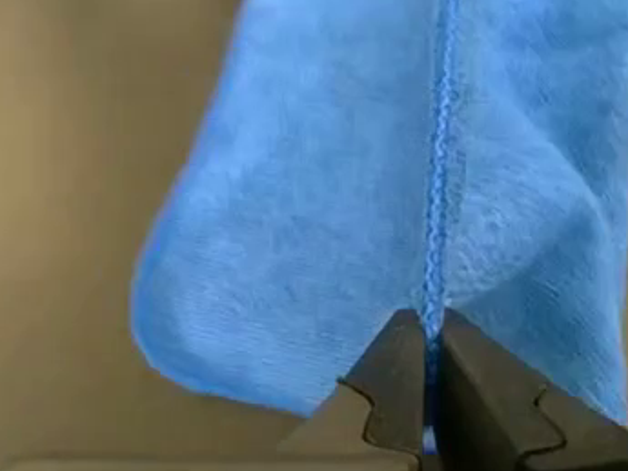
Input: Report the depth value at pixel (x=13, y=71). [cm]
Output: ~23.6 centimeters
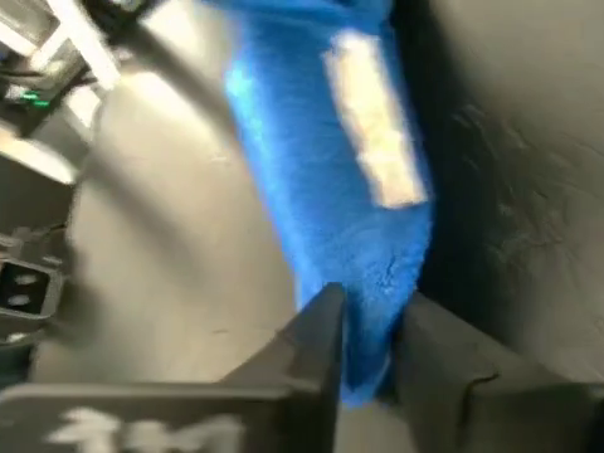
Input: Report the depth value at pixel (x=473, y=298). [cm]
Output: ~13.1 centimeters
